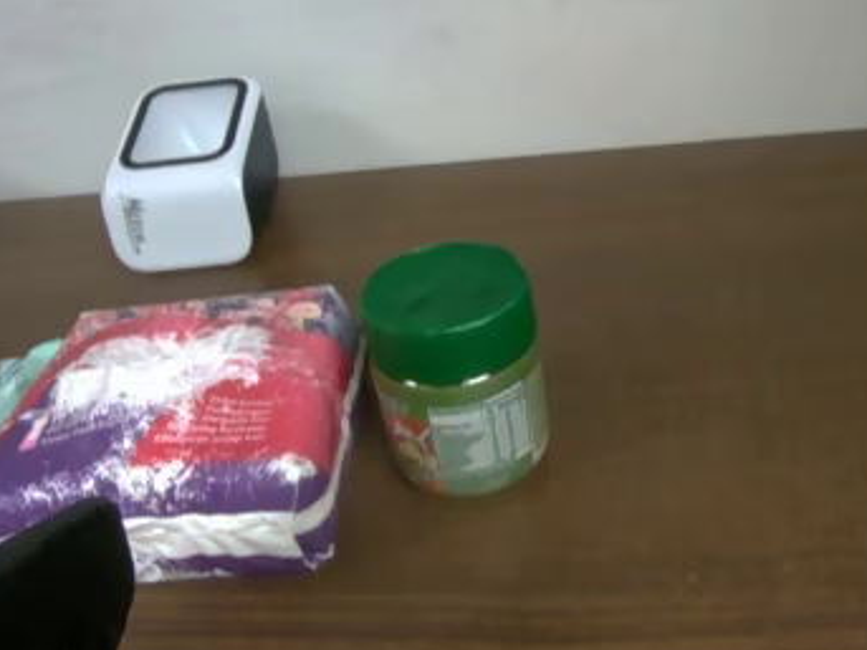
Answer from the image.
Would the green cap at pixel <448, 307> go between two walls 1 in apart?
No
